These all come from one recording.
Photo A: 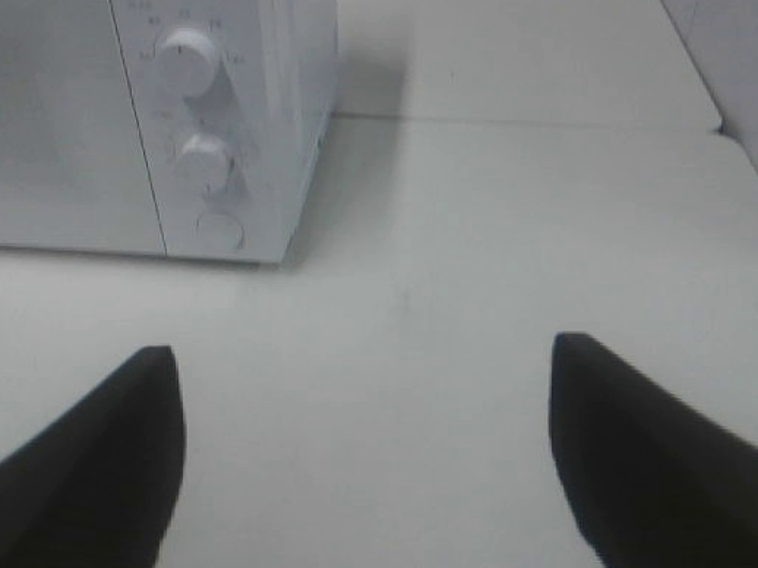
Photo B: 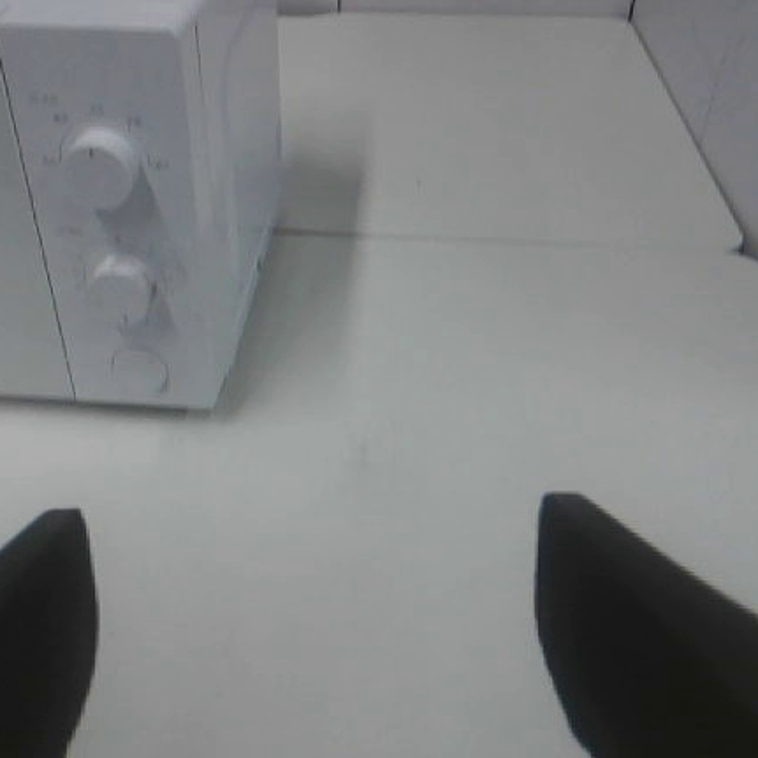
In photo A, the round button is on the left.
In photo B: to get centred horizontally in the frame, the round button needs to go right.
